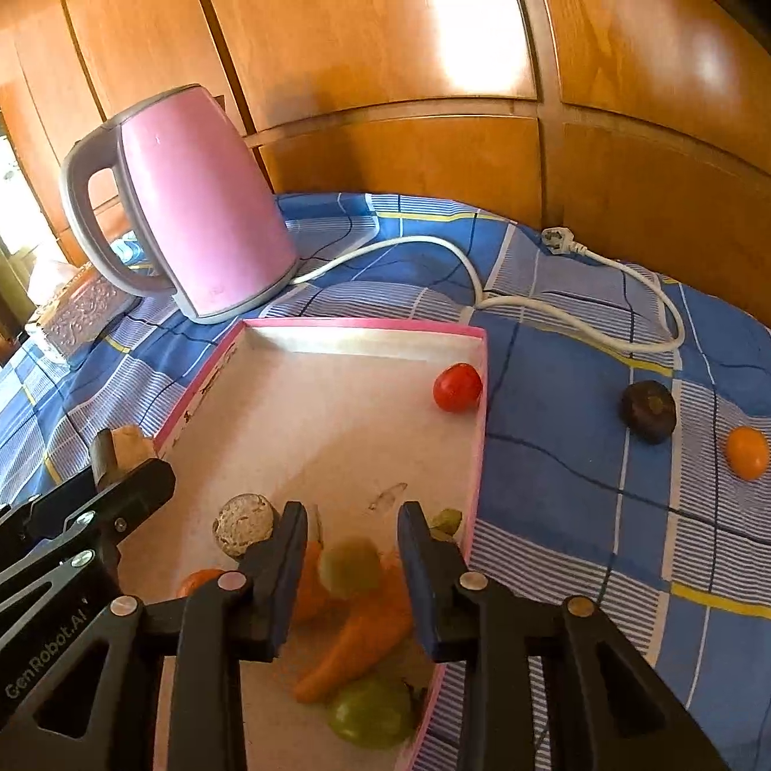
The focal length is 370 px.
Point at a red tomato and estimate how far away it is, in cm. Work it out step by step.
Position in the image: (456, 392)
Endpoints: (457, 363), (457, 411)
Apparent size = 411 - 363 = 48 px
Actual size ≈ 2.7 cm
Depth = focal length · actual size / apparent size = 370 · 2.7 / 48 = 20.8 cm
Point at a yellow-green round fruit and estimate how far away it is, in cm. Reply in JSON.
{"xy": [351, 571], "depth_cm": 13.1}
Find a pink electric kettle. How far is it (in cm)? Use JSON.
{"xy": [196, 199], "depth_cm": 25.4}
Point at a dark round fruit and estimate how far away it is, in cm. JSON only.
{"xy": [647, 408], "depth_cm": 16.5}
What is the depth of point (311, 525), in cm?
18.4
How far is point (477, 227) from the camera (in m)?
0.325
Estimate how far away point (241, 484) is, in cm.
20.9
